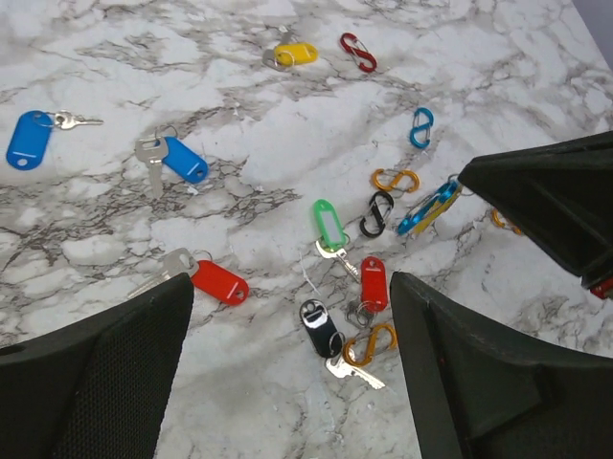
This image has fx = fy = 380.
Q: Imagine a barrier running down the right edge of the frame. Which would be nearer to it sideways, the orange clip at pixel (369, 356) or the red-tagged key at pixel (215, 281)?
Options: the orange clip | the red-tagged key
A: the orange clip
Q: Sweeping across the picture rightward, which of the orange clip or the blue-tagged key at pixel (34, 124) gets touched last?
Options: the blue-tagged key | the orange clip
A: the orange clip
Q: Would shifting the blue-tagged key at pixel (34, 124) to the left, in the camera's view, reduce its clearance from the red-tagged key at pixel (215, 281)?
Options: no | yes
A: no
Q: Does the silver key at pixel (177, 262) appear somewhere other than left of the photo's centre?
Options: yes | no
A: no
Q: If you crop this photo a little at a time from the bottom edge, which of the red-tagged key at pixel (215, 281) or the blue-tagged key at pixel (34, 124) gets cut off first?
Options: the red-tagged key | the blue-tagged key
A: the red-tagged key
